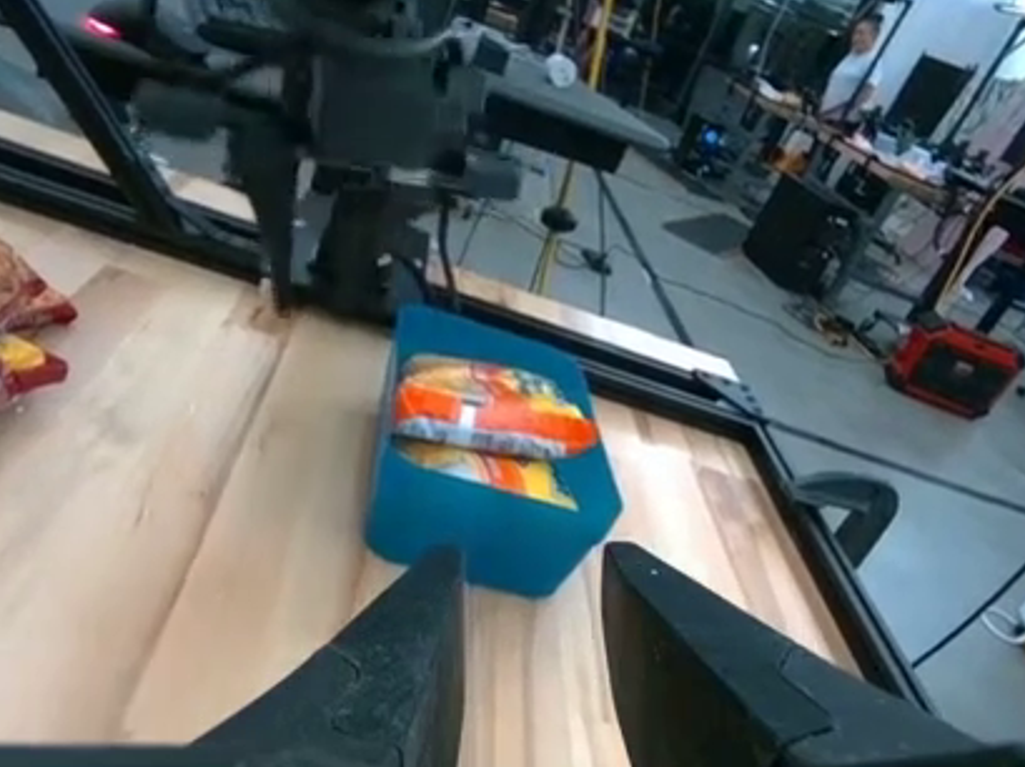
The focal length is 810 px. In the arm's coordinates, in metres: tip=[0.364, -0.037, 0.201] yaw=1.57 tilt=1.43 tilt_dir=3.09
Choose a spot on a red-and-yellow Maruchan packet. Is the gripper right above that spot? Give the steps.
Red-and-yellow Maruchan packet: pixel (484, 407)
Where the gripper would land: below the image
Offset right in the image ≈ 0.047 m
Offset up in the image ≈ 0.313 m
Image right, in the arm's axes = (cos(yaw), sin(yaw)) = (cos(1.57), sin(1.57)) = (0.001, 1.000)
Image up, in the arm's axes = (-sin(yaw), cos(yaw)) = (-1.000, 0.001)
Move = offset right × image right + offset up × image up = 0.047 × (0.001, 1.000) + 0.313 × (-1.000, 0.001) = (-0.313, 0.047) m
Goal = tip + move = (0.364, -0.037) + (-0.313, 0.047) = (0.051, 0.010) m
Distance to move = √((-0.313)² + 0.047²) = 0.317 m
Lined up (within 0.02 m)? 0.317 ≥ 0.02, so no
